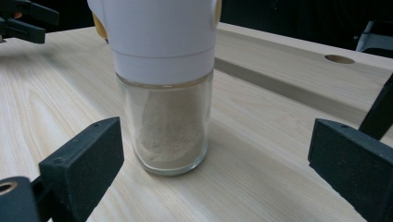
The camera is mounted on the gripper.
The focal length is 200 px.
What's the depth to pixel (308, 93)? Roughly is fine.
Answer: I'd estimate 270 mm.
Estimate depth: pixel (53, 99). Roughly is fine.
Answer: About 237 mm from the camera.
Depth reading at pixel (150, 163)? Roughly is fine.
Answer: Estimated at 149 mm.
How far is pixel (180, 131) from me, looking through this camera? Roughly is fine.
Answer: Estimated at 136 mm.
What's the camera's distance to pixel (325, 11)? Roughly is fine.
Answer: About 1396 mm.
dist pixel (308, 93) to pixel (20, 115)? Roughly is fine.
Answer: Roughly 340 mm.
